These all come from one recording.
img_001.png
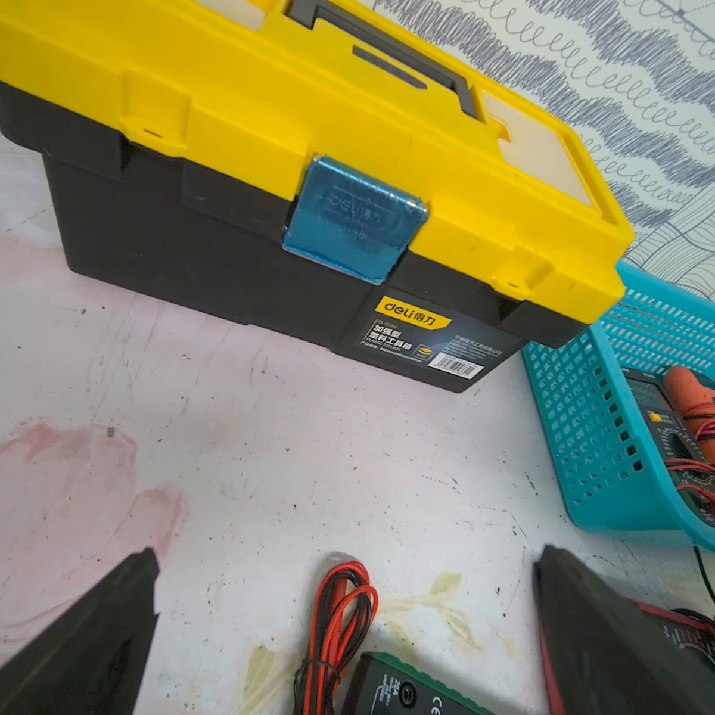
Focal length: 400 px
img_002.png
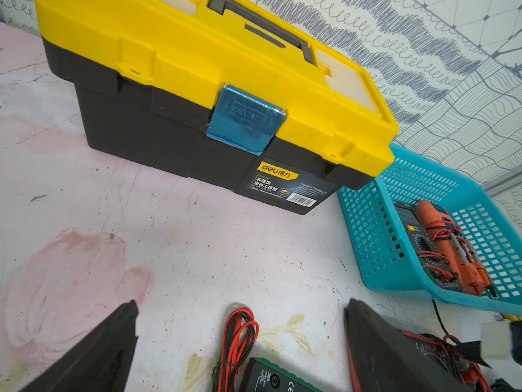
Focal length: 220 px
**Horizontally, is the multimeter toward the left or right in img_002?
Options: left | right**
right

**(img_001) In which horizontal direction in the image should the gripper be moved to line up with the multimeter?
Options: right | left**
right

